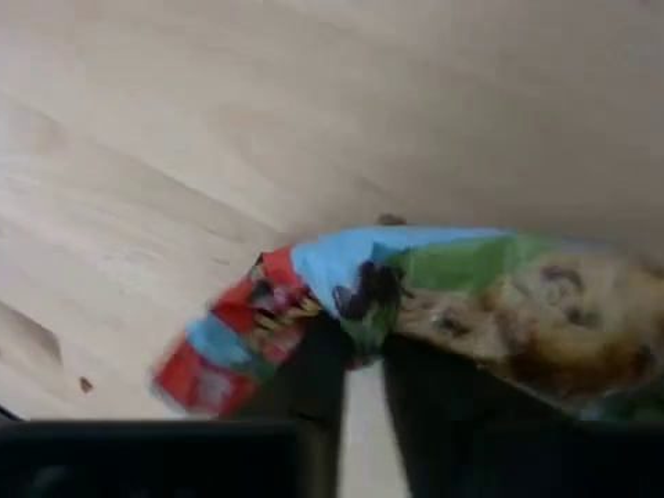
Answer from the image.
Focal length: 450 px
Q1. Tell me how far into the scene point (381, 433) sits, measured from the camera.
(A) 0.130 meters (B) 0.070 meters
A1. A

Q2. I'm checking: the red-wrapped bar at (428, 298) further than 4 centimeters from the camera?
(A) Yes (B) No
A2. A

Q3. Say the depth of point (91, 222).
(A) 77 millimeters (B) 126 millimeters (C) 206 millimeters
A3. B

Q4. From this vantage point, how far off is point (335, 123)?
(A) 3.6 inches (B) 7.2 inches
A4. A

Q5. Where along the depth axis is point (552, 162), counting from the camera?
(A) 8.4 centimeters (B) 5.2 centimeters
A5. A

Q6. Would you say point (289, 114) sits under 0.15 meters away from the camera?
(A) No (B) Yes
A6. B

